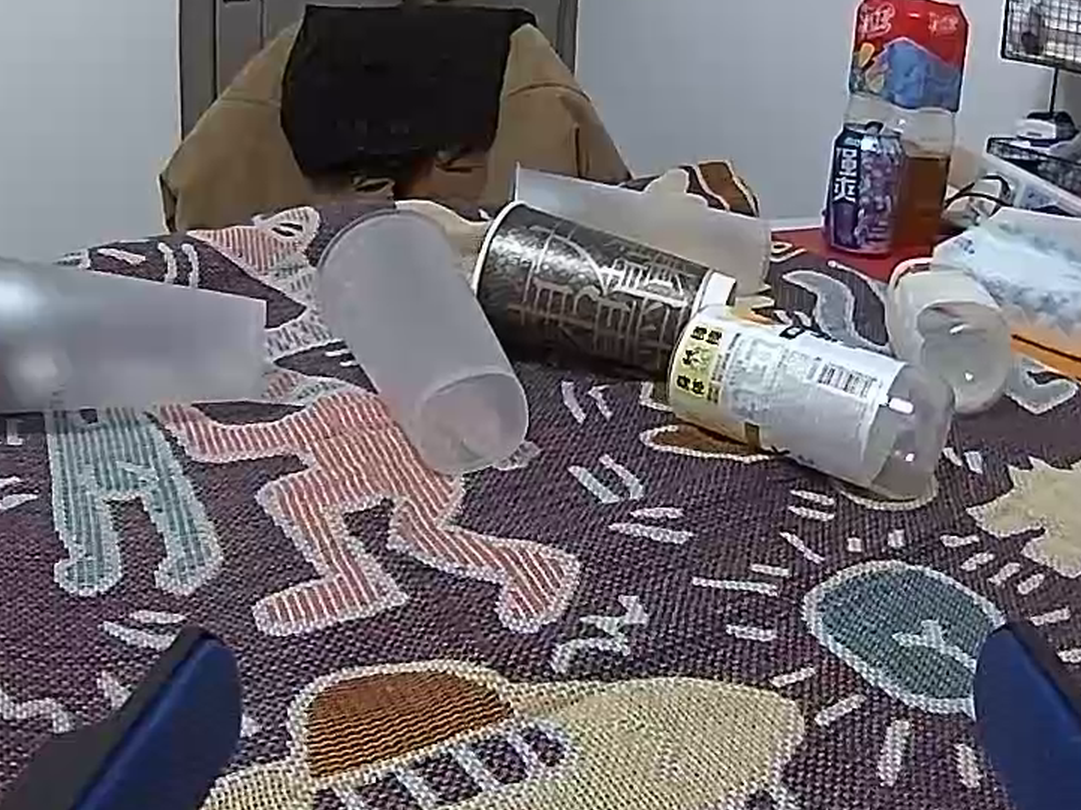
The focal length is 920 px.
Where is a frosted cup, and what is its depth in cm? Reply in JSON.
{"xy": [391, 289], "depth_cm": 45.2}
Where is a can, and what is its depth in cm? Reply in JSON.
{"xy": [566, 289], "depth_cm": 50.0}
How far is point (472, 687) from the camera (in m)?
0.292
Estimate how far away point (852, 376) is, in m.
0.411
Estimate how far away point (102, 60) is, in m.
1.519
